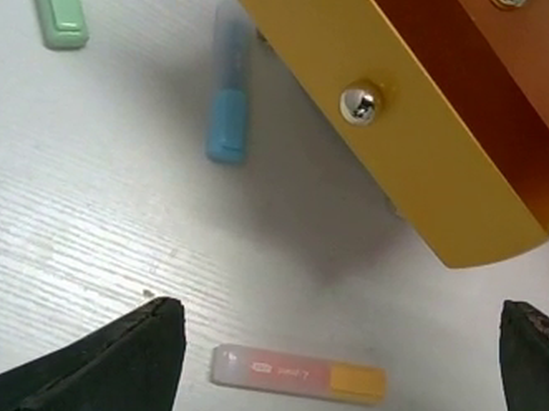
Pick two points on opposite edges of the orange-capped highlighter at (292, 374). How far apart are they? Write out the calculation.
Real size ≈ 11.8 cm
Endpoints: (213, 363), (386, 387)
Size in the image = sqrt((386 - 213)^2 + (387 - 363)^2) = 175 px
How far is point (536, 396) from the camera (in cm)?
11.5
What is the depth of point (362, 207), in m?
0.480
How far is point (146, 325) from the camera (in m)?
0.125
